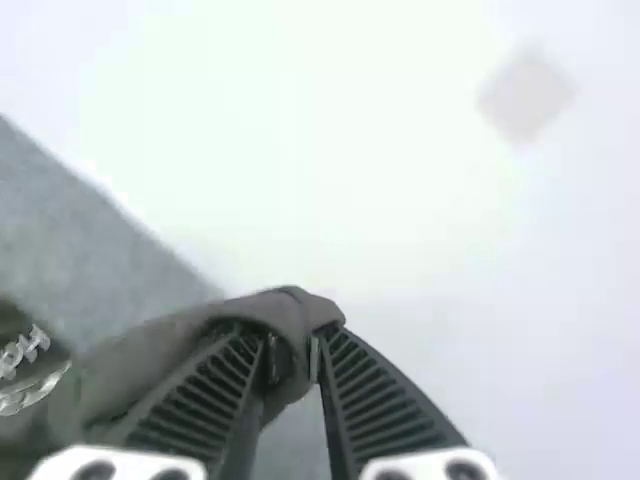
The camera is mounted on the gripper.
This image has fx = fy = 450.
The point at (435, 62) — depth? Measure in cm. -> 37.6 centimetres
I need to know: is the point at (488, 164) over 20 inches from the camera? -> Nope
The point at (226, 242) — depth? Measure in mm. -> 413 millimetres
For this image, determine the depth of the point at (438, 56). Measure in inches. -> 14.8 inches
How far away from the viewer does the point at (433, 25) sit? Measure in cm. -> 37.2 centimetres
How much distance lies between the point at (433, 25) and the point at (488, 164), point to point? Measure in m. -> 0.123 metres
